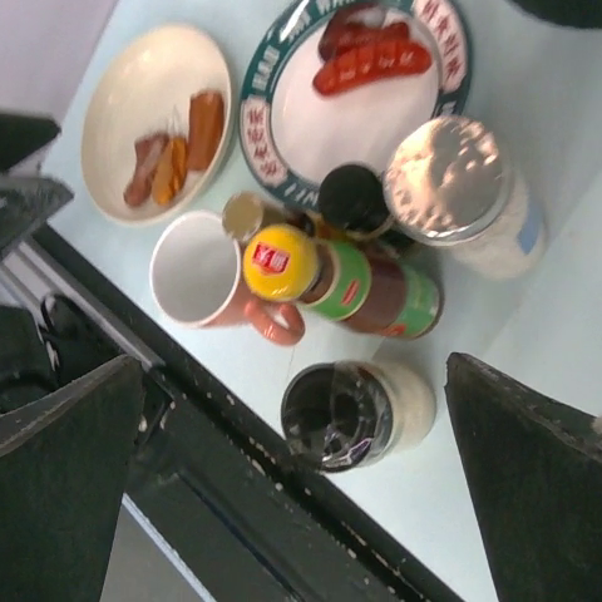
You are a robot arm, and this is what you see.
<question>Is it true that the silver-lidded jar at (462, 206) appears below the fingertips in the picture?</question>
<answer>No.</answer>
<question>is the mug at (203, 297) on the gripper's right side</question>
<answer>No.</answer>
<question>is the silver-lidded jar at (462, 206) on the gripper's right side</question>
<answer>Yes.</answer>
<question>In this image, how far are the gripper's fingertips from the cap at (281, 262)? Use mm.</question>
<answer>92 millimeters.</answer>
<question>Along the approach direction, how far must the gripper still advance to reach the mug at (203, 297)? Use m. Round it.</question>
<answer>0.19 meters.</answer>
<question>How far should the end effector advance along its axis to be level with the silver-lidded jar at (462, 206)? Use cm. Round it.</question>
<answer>10 centimeters.</answer>
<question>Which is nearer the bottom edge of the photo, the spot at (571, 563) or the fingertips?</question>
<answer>The spot at (571, 563).</answer>
